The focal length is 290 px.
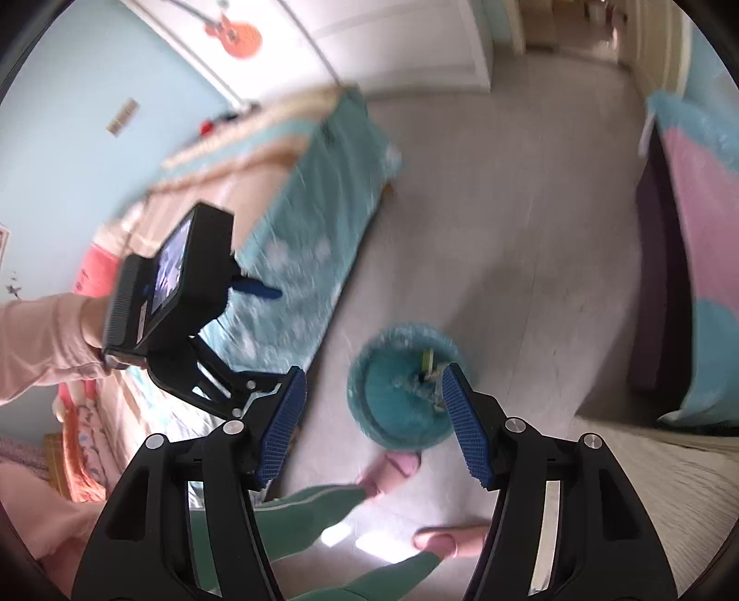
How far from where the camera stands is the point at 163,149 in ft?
3.535

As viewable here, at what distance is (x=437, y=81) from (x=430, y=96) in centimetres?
9.1

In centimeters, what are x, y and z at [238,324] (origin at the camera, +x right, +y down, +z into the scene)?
(-23.8, 3.7, 46.1)

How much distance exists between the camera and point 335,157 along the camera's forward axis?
57.6 centimetres

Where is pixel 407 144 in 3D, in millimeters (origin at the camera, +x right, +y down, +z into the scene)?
(126, -588, 930)

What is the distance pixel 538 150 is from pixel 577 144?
0.508ft

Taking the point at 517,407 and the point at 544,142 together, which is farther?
the point at 544,142

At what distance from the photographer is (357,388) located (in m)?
0.477

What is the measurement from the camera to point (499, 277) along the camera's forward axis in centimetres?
64.0

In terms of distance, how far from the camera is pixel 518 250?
0.636 metres

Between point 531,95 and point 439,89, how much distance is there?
1.320 ft

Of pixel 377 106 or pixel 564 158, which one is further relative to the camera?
pixel 377 106

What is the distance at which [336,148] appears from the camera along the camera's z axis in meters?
0.570

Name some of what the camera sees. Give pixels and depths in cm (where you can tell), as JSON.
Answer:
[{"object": "blurred clear bottle", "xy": [423, 384]}, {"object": "bin", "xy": [384, 407], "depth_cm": 49.7}]

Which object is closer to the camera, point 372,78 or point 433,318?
point 433,318

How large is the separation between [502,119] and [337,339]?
0.947m

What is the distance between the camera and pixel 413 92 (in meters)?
1.018

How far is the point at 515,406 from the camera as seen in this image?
0.531m
